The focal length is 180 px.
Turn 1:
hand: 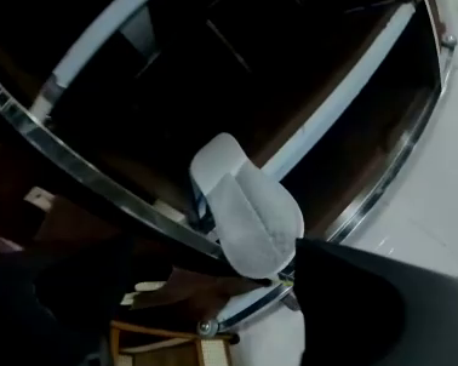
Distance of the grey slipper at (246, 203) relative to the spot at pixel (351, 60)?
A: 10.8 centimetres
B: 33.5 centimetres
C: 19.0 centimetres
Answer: B
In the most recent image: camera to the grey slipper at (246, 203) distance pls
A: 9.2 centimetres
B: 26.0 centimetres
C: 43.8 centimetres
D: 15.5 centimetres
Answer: B
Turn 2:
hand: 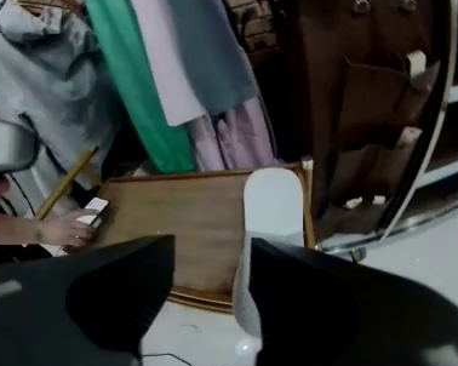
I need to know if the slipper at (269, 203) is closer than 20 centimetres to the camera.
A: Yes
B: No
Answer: B
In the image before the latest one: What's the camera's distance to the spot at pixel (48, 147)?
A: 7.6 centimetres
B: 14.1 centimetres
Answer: B
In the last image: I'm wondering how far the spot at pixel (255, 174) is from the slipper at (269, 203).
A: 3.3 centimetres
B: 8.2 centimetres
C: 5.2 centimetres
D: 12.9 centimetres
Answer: B
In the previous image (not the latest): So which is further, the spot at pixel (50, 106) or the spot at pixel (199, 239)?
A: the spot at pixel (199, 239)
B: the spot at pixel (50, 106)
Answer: A
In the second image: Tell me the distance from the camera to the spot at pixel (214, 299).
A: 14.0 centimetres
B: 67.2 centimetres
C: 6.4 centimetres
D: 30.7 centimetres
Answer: D
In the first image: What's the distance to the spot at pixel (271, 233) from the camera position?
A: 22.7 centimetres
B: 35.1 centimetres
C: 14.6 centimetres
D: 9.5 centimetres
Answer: A
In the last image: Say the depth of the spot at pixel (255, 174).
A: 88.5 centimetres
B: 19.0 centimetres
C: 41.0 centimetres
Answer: C
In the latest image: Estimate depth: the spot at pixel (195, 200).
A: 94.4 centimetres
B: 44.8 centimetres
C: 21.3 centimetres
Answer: B
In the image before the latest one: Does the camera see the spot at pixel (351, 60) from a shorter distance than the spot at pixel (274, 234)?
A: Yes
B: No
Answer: B
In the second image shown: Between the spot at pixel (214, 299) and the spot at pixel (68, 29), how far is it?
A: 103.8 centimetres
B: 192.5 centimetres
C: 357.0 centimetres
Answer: A
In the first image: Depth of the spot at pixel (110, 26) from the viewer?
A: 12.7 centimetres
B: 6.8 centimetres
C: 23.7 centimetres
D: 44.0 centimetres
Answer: A
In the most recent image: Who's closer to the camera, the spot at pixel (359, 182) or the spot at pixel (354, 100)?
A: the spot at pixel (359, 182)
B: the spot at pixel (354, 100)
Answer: B
